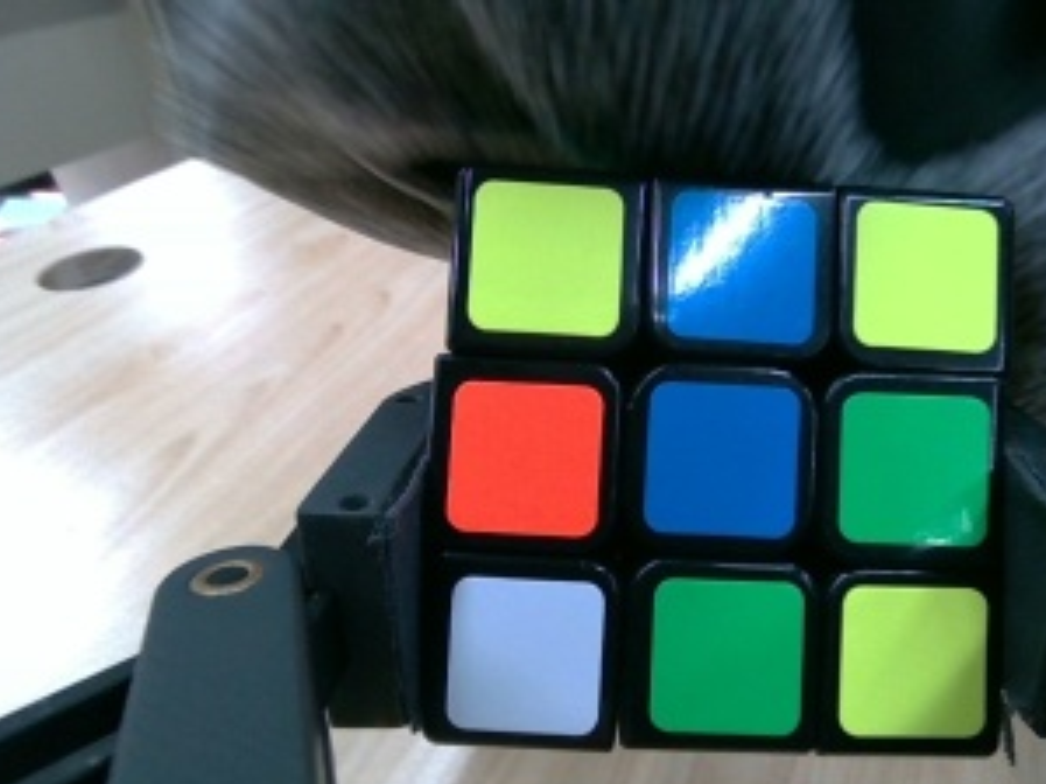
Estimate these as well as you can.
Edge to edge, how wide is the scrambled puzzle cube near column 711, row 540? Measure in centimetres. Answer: 6.3 cm
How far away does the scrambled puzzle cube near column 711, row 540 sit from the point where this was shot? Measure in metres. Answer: 0.084 m
